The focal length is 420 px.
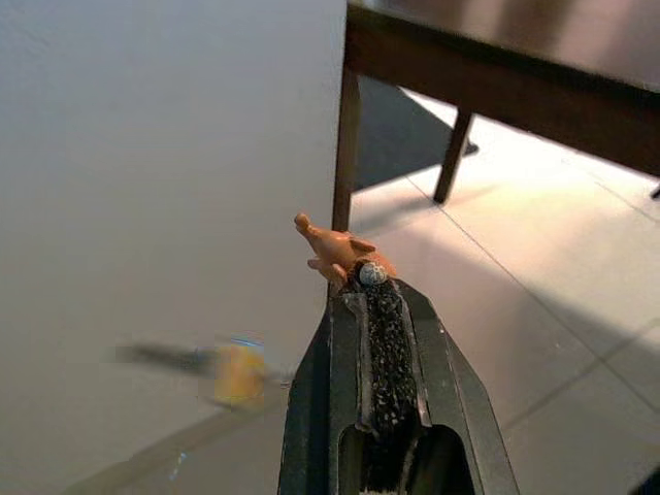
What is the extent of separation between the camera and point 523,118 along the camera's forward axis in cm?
44.1

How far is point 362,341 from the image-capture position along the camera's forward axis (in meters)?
0.078

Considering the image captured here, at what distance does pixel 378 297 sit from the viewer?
8.7cm

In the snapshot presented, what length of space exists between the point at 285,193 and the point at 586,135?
325 mm

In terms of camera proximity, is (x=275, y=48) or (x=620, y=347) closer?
(x=275, y=48)

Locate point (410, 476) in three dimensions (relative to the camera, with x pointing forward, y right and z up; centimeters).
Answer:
(7.0, 1.4, -4.0)

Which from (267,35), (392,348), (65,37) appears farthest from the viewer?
(267,35)

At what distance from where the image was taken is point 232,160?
1.405ft

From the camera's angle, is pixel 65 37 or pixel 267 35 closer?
pixel 65 37

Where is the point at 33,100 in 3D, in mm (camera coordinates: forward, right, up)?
(304, -218, 103)

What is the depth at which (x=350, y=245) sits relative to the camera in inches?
4.52

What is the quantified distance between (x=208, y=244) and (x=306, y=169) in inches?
5.70

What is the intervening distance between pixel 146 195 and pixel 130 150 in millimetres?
52

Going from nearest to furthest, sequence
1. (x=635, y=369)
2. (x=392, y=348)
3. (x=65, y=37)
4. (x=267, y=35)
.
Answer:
(x=392, y=348) < (x=65, y=37) < (x=267, y=35) < (x=635, y=369)

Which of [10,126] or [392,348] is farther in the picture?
[10,126]

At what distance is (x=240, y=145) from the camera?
0.423 m

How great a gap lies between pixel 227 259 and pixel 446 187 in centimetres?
87.2

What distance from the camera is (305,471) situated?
62 mm

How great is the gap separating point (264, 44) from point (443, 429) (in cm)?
37.3

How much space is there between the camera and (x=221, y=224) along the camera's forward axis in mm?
476

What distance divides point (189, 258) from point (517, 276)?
0.860 m

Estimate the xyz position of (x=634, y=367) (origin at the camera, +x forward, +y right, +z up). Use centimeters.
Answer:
(90.0, 66.1, -27.5)

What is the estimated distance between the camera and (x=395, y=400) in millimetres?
69
